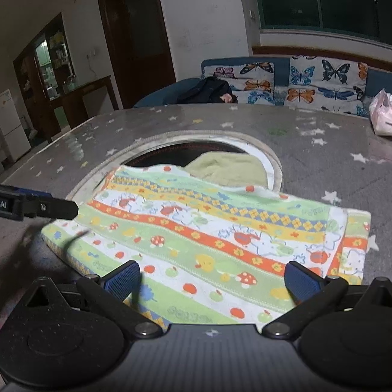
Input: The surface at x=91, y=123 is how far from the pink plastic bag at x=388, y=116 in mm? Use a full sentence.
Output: From the pink plastic bag at x=388, y=116 to the surface at x=91, y=123 it is 824 mm.
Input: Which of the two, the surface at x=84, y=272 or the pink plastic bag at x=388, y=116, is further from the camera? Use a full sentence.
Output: Of the surface at x=84, y=272 and the pink plastic bag at x=388, y=116, the one farther from the camera is the pink plastic bag at x=388, y=116.
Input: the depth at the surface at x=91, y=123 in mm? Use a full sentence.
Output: The surface at x=91, y=123 lies at roughly 687 mm from the camera.
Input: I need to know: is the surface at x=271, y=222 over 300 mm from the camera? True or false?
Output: false
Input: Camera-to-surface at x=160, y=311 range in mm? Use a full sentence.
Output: The camera sees the surface at x=160, y=311 at a depth of 131 mm.
